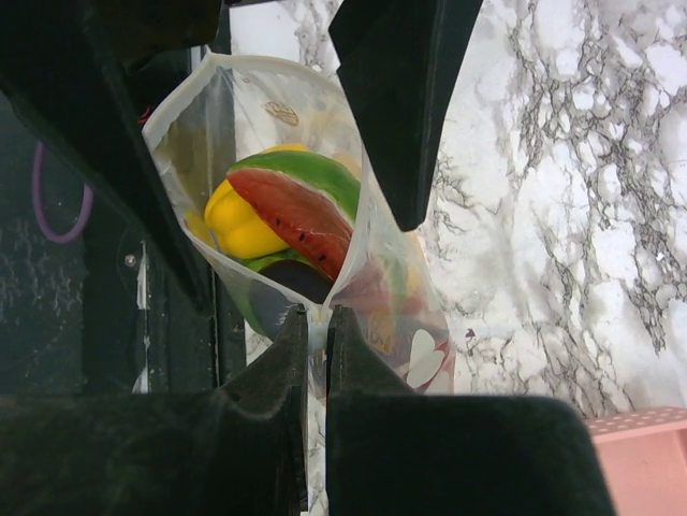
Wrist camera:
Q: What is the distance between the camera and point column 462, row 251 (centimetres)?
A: 40cm.
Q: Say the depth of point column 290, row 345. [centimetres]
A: 10cm.
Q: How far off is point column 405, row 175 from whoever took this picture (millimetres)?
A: 136mm.
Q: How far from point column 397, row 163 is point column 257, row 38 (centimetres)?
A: 40cm.
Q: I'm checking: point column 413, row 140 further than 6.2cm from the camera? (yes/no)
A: Yes.
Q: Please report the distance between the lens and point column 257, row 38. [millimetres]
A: 453mm.
